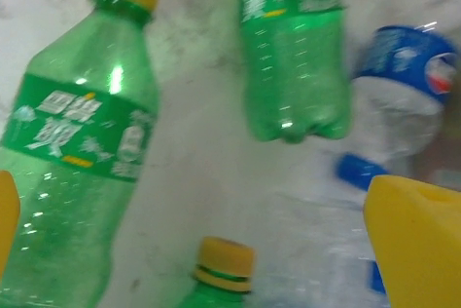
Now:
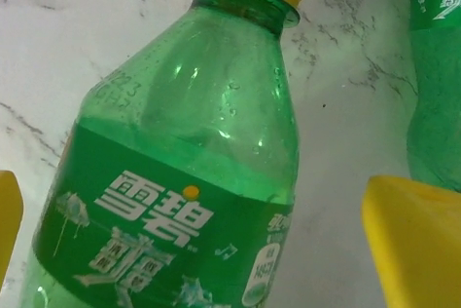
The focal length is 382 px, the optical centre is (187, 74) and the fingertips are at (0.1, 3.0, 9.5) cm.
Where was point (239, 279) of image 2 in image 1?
[117, 139]
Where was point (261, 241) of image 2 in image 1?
[128, 122]
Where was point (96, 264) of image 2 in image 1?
[38, 137]
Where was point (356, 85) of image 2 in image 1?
[211, 68]
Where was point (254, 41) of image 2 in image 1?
[127, 29]
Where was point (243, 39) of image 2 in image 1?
[121, 28]
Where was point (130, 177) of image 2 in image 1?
[57, 93]
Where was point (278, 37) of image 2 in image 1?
[141, 27]
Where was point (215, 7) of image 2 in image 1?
[105, 10]
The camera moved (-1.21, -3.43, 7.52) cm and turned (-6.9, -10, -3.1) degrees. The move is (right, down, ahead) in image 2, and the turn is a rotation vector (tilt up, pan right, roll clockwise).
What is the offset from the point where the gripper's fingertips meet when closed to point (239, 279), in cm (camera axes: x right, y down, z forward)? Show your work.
Match in image 1: (117, 139)
Lens distortion: small
Without the rotation = (117, 139) rotated by (6.9, 10, 3.1) degrees = (183, 90)
Shift in y = 90 - 279 = -189 px
Pixels from centre = 90 - 74 = 16 px
Depth = (focal length · move down - pixels from centre · move ahead) / shift = (382 · (-3.43) - 16 · 7.52) / (-189) = (-1310.26 - 120.32) / (-189) = -1430.58 / (-189) = 7.6 cm
Right of the camera = (x - centre x) · depth / focal length = (239 - 187) · 7.6 / 382 = 1.0 cm
Down from the camera = (y - centre y) · depth / focal length = (279 - 74) · 7.6 / 382 = 4.1 cm
Offset = (right, down, depth) - fingertips = (1.0, 4.1, 7.6) - (0.1, 3.0, 9.5) = (0.9, 1.1, -1.9) cm
Between the fingers? yes
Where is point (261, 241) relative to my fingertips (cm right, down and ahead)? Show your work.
Match in image 1: (128, 122)
Lens distortion: small
Without the rotation = (128, 122) rotated by (6.9, 10, 3.1) degrees = (194, 74)
Shift in y = 74 - 241 = -167 px
Pixels from centre = 74 - 74 = 0 px
Depth = (focal length · move down - pixels from centre · move ahead) / shift = (382 · (-3.43) - 0 · 7.52) / (-167) = (-1310.26 - 0) / (-167) = -1310.26 / (-167) = 7.8 cm
Right of the camera = (x - centre x) · depth / focal length = (261 - 187) · 7.8 / 382 = 1.5 cm
Down from the camera = (y - centre y) · depth / focal length = (241 - 74) · 7.8 / 382 = 3.4 cm
Offset = (right, down, depth) - fingertips = (1.5, 3.4, 7.8) - (0.1, 3.0, 9.5) = (1.4, 0.4, -1.7) cm
Between the fingers? yes
